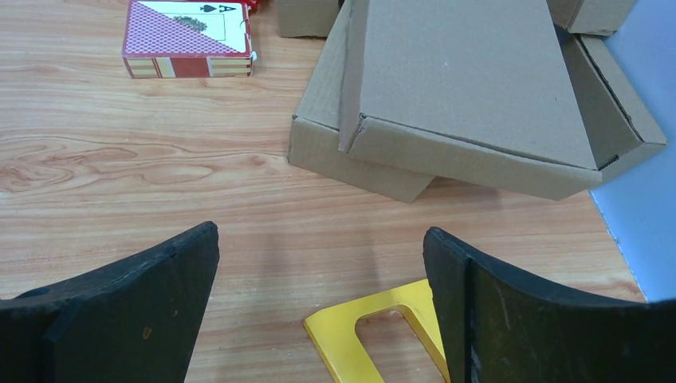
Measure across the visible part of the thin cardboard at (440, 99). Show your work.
Physical span ≈ 13.9 cm
Endpoints: (341, 99), (575, 99)
Span in pixels = 575 − 341 = 234 px
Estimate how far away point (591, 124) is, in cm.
30.2
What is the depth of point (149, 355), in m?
0.094
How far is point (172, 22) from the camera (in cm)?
26.4
